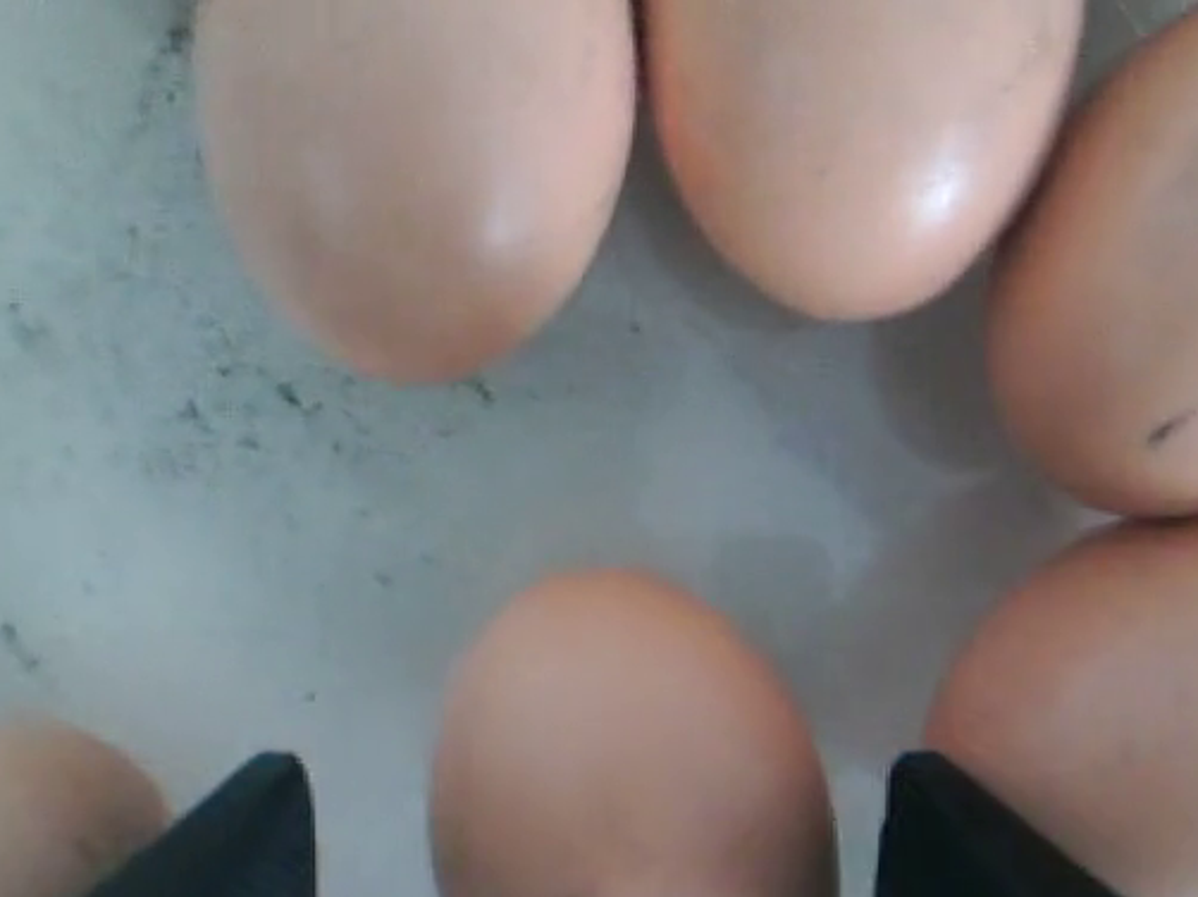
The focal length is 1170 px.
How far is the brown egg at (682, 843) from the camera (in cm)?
11.8
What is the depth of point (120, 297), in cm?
15.0
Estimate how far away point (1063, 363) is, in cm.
11.0
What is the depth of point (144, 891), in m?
0.09
